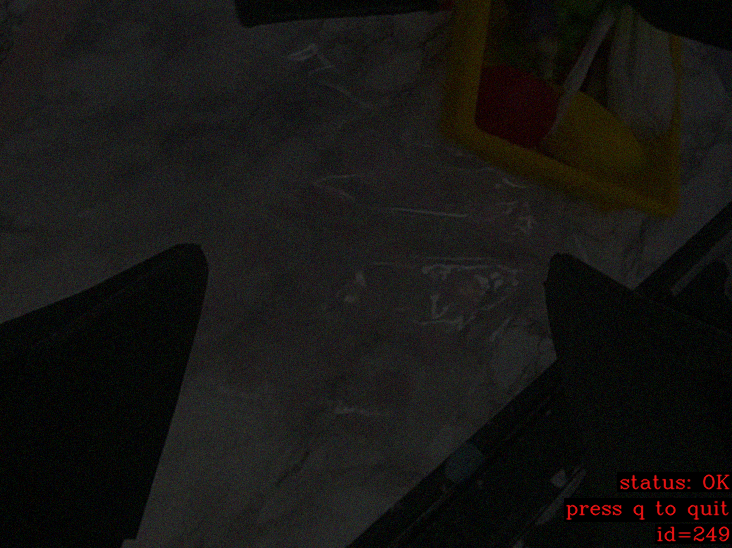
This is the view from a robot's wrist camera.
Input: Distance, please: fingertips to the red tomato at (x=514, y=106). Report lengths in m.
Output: 0.338
